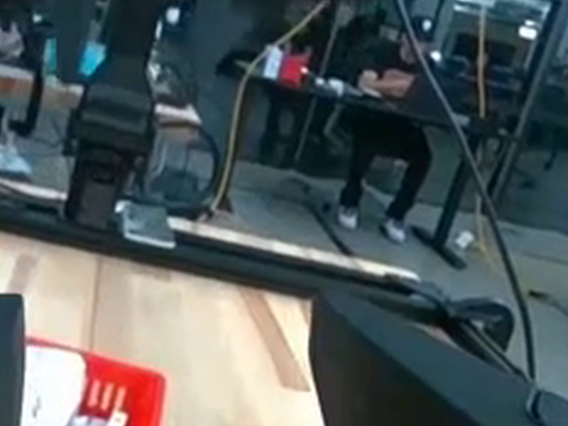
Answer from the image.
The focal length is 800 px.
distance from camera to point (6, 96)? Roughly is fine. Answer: It's roughly 165 centimetres from the lens.
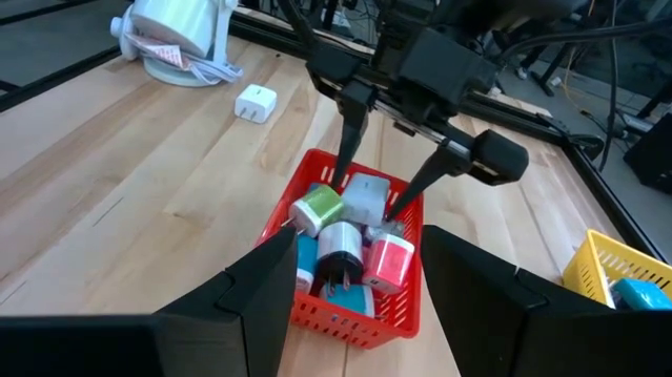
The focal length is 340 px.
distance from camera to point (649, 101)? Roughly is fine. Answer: It's roughly 346 centimetres from the lens.
